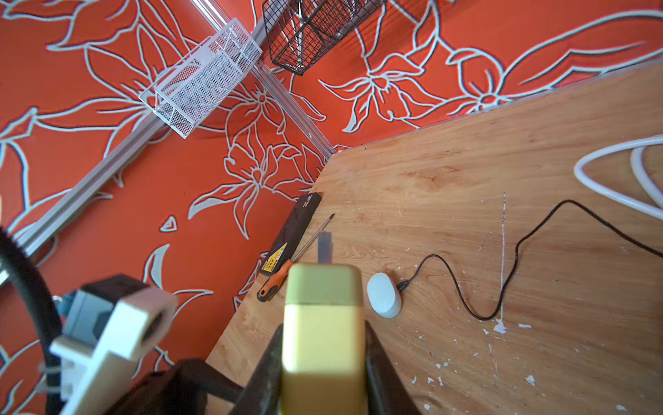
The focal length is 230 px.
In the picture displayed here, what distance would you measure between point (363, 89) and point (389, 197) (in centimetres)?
28.9

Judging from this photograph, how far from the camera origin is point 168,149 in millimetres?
586

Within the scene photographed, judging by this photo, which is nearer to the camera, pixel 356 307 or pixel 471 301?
pixel 356 307

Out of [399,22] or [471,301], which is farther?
[399,22]

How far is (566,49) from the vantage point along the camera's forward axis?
1.159 feet

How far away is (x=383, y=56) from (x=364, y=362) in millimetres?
569

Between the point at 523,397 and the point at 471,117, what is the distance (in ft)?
1.398

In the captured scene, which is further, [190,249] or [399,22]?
[190,249]

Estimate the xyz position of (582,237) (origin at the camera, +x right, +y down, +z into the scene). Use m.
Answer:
(0.270, 0.034, 0.242)

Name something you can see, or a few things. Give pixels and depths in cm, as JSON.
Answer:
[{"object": "case", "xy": [385, 295], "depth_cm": 32.8}, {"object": "yellow charger block", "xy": [323, 323], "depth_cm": 7.4}]

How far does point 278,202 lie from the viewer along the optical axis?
767mm

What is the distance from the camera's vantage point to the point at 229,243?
0.670 meters

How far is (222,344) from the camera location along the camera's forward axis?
578mm

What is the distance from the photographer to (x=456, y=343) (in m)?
0.259

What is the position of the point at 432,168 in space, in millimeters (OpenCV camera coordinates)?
(212, -62, 455)

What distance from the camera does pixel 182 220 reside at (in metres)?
0.601

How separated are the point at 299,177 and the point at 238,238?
277 mm

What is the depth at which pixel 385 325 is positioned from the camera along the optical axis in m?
0.329
